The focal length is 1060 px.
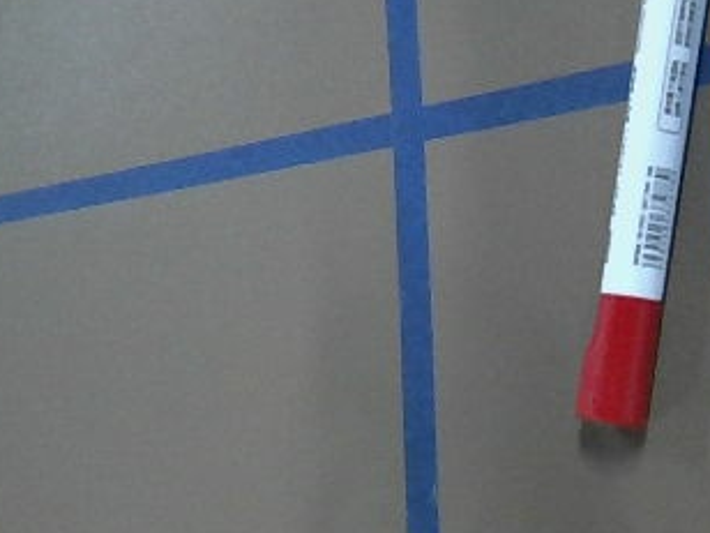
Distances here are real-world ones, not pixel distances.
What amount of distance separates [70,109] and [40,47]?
0.095 ft

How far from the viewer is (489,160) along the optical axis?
0.285m

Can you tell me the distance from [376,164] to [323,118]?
24 mm

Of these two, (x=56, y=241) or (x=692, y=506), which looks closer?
(x=692, y=506)

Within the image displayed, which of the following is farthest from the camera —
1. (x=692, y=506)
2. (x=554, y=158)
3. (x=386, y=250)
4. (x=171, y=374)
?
(x=171, y=374)

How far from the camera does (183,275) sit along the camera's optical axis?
339 millimetres

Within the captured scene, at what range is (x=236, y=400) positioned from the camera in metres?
0.321

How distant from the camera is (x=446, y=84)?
0.972ft

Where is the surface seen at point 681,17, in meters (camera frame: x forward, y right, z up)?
(0.248, 0.077, 0.059)

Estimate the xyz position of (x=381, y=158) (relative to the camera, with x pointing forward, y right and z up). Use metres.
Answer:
(0.304, 0.008, 0.031)

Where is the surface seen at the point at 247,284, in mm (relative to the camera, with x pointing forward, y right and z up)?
(325, -32, -6)

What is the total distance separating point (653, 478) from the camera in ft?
0.814

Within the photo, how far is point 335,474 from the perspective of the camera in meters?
0.299

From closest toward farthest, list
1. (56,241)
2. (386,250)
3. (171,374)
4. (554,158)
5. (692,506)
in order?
(692,506), (554,158), (386,250), (171,374), (56,241)

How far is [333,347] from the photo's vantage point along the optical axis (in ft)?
1.001

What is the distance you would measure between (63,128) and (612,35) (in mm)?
195

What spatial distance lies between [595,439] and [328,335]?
3.38 inches

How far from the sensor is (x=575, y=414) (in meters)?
0.262

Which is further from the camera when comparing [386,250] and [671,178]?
[386,250]

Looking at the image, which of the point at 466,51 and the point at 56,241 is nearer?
the point at 466,51

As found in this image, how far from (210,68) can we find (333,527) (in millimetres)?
148

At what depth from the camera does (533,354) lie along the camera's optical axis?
0.270 m
